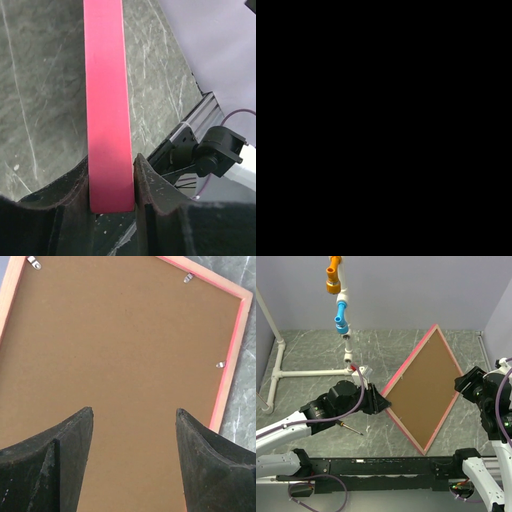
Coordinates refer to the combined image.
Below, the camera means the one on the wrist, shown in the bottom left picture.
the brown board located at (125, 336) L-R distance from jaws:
left: 2 cm
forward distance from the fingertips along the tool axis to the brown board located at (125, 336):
17 cm
